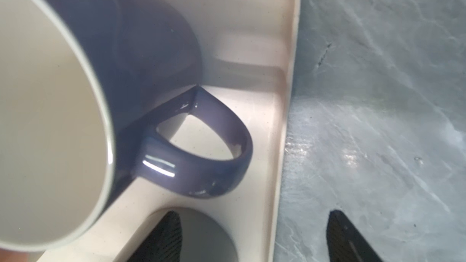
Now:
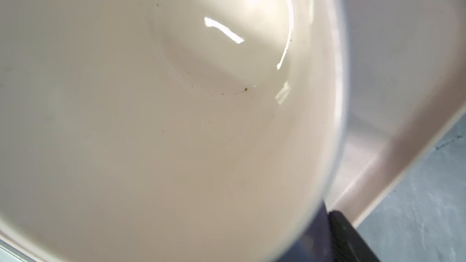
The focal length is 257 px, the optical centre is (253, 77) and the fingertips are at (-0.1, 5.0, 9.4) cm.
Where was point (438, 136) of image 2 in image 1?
[293, 49]
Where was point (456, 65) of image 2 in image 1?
out of view
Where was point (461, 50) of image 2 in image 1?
out of view
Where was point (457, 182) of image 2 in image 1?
[352, 83]
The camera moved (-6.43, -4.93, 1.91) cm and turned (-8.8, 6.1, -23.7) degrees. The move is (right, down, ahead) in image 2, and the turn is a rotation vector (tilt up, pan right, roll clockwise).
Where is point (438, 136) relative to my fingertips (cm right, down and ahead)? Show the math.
In image 1: (293, 49)
Lens distortion: small
With the camera's turn undone = (293, 49) rotated by (8.8, -6.1, 23.7) degrees = (283, 23)
Disparity in x = 283 − 438 = -155 px
Pixels from centre = 283 − 253 = 30 px
Depth = (focal length × move right − pixels from centre × move ahead) / disparity = (257 × (-6.43) − 30 × 1.91) / (-155) = (-1652.51 − 57.3) / (-155) = -1709.81 / (-155) = 11.0 cm
Right of the camera = (x − centre x) × depth / focal length = (438 − 253) × 11.0 / 257 = 7.9 cm
Down from the camera = (y − centre y) × depth / focal length = (136 − 77) × 11.0 / 257 = 2.5 cm
Offset = (right, down, depth) − fingertips = (7.9, 2.5, 11.0) − (-0.1, 5.0, 9.4) = (8.0, -2.5, 1.6) cm
Would the fingertips close on that exact spot? no
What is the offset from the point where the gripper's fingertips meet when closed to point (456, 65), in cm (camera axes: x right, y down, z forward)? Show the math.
In image 1: out of view, so can't triangulate
Estimated depth ≈ 10.7 cm
Right of the camera = (x − centre x) × depth / focal length = (456 − 253) × 10.7 / 257 = 8.5 cm
Down from the camera = (y − centre y) × depth / focal length = (65 − 77) × 10.7 / 257 = -0.5 cm
Offset = (right, down, depth) − fingertips = (8.5, -0.5, 10.7) − (-0.1, 5.0, 9.4) = (8.6, -5.5, 1.3) cm
Would the fingertips close on that exact spot? no
